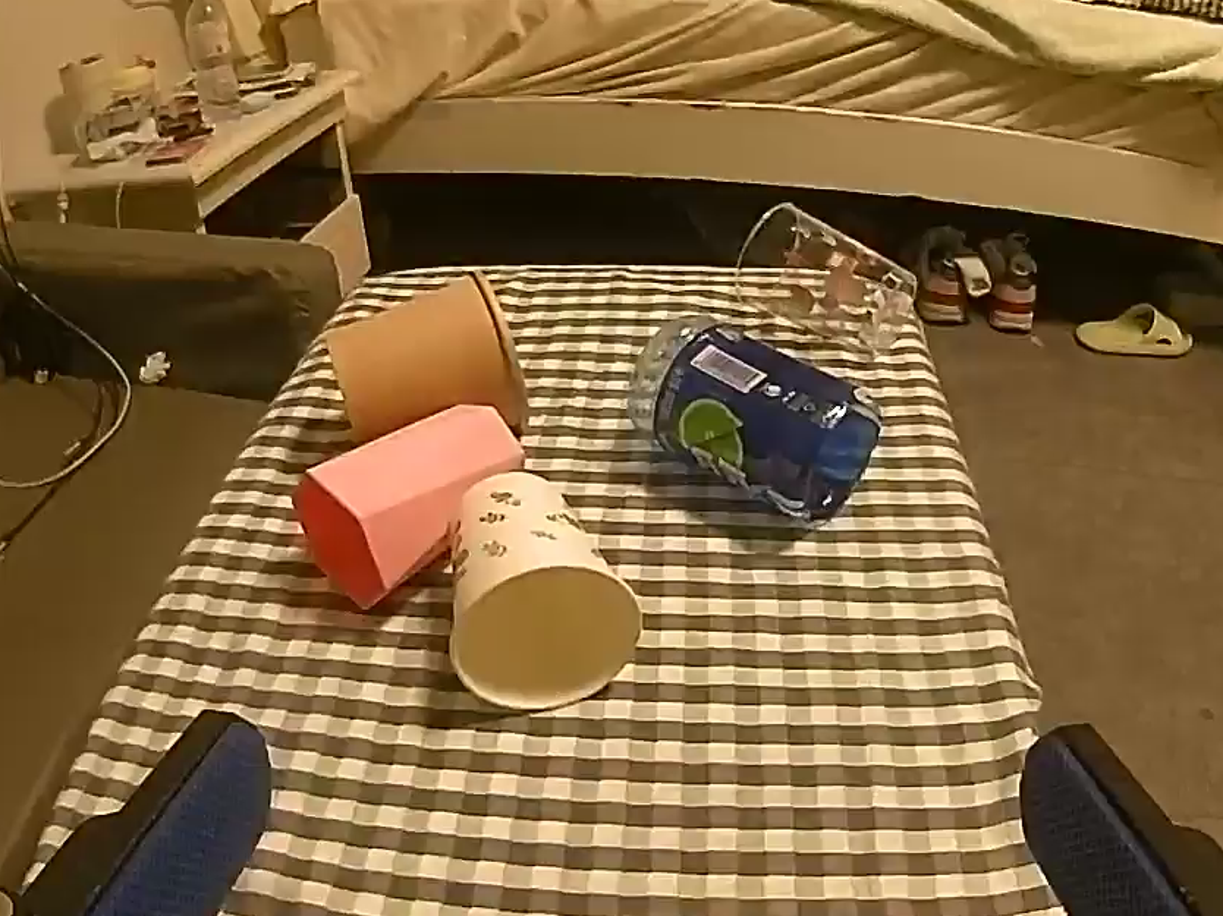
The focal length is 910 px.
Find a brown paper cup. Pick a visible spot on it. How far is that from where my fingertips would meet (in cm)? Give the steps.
Where the fingertips would meet: at (656, 712), depth ≈ 12.9 cm
Brown paper cup: at (425, 355), depth ≈ 43.1 cm
Forward = object depth - fingertip depth = 43.1 - 12.9 = 30.2 cm
Right of the fingertips ≈ -11.0 cm
Down from the fingertips ≈ -8.9 cm
Distance = √(forward² + right² + down²) = √(30.2² + (-11.0)² + (-8.9)²) = 33.4 cm
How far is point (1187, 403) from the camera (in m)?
1.39
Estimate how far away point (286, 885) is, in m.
0.28
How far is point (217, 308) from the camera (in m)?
0.87
